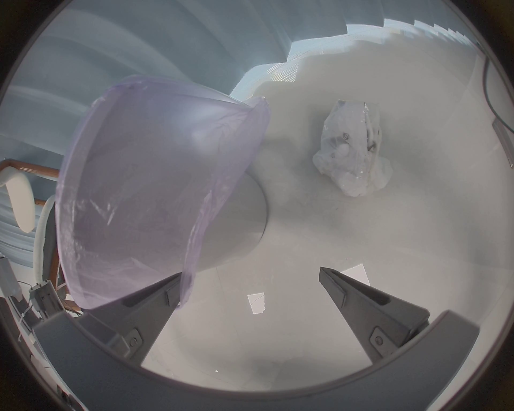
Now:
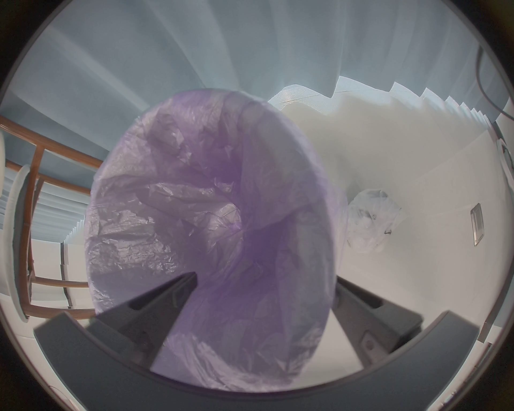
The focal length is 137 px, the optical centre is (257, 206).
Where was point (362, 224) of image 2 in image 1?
[340, 154]
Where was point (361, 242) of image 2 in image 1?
[348, 178]
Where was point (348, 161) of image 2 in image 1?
[318, 106]
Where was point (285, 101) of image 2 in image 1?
[252, 84]
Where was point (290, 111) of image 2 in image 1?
[256, 90]
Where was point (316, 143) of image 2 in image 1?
[282, 105]
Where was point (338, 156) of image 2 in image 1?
[306, 106]
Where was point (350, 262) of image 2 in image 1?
[350, 213]
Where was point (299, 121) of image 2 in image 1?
[264, 94]
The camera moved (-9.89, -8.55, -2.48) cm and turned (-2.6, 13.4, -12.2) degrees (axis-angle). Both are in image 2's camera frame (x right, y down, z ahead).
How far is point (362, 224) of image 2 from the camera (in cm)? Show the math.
Same point in image 1: (340, 154)
Lens distortion: too large to triangulate
Estimated depth ≈ 19.7 cm
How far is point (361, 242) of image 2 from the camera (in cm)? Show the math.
Same point in image 1: (348, 178)
Lens distortion: too large to triangulate
Estimated depth ≈ 20.1 cm
